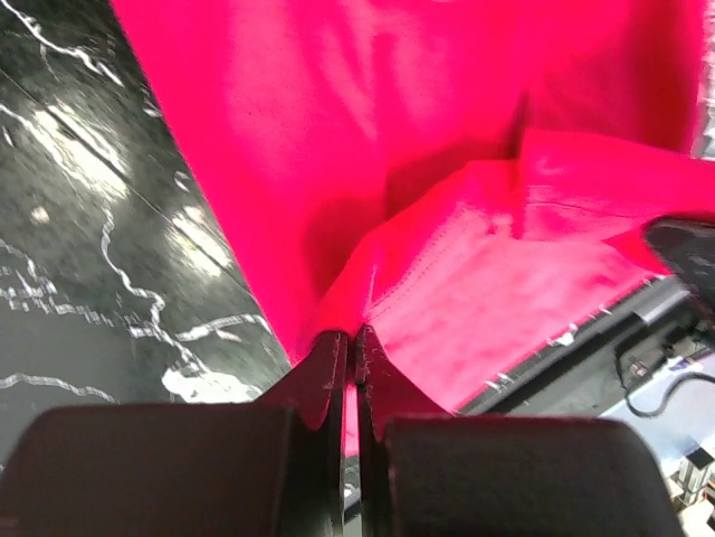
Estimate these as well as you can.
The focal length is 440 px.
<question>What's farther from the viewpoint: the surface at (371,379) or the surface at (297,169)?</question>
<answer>The surface at (297,169)</answer>
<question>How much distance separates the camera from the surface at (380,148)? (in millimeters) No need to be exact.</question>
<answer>Roughly 166 mm</answer>
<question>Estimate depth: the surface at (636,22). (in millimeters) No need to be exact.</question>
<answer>Roughly 176 mm</answer>
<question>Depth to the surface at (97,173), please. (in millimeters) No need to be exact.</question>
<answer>Roughly 142 mm</answer>
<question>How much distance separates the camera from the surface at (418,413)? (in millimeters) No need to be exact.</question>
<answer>Roughly 74 mm</answer>
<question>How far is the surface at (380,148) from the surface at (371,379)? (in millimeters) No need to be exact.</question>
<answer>Roughly 102 mm</answer>
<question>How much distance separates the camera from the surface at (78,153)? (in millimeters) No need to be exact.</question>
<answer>Roughly 137 mm</answer>
